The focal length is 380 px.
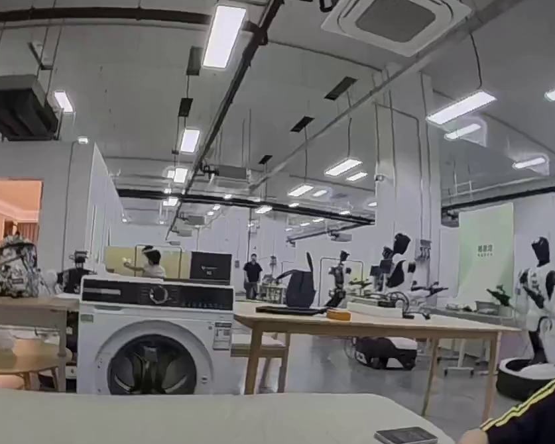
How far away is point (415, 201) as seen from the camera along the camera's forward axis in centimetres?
692.2

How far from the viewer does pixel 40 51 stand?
6.135 meters

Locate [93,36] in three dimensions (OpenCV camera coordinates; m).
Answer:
(-3.133, -3.648, 6.029)

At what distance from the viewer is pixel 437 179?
280.07 inches

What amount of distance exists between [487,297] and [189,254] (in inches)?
235.20

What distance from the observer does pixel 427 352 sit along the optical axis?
4.593 meters

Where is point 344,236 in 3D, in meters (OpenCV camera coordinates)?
(1.603, 0.317, 9.026)

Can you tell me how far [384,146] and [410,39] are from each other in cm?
393.0

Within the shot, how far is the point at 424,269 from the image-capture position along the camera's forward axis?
6661 mm

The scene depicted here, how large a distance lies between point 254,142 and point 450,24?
7281 millimetres

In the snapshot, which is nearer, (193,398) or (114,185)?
(193,398)

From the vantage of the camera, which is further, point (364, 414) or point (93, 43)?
point (93, 43)

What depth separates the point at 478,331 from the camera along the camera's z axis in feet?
6.097

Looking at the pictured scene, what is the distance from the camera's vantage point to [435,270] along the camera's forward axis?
6.737 meters

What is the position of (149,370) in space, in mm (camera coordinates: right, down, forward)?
(-494, 580, 1337)

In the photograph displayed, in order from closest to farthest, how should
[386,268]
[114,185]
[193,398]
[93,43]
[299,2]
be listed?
[193,398] → [386,268] → [299,2] → [93,43] → [114,185]

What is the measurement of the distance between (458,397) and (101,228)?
6.874m

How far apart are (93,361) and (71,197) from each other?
5398mm

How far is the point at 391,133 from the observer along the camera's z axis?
711.7 centimetres

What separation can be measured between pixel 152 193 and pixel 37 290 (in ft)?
24.084

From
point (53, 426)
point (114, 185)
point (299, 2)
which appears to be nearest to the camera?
point (53, 426)

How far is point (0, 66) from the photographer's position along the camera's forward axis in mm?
5898

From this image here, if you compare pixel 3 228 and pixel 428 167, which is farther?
pixel 428 167
